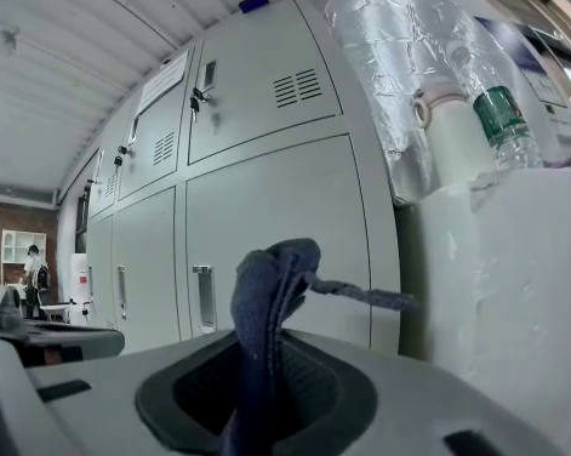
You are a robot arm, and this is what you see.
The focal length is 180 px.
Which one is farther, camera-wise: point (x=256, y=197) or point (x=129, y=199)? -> point (x=129, y=199)
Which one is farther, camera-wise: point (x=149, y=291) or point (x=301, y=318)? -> point (x=149, y=291)
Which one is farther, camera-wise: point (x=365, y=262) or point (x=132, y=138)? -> point (x=132, y=138)
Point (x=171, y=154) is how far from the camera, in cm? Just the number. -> 31.0
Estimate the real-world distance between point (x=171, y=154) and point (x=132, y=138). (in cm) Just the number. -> 24.5
